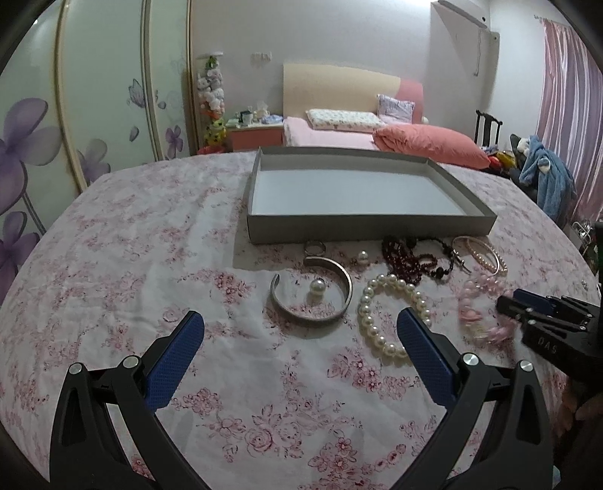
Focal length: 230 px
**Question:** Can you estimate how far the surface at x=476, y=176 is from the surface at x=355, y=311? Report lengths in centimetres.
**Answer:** Roughly 53.8 centimetres.

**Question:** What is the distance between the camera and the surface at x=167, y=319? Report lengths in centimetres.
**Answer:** Roughly 15.4 centimetres.

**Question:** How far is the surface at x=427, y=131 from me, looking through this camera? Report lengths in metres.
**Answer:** Roughly 1.129 metres.

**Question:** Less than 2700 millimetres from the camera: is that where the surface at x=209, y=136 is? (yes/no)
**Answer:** Yes.

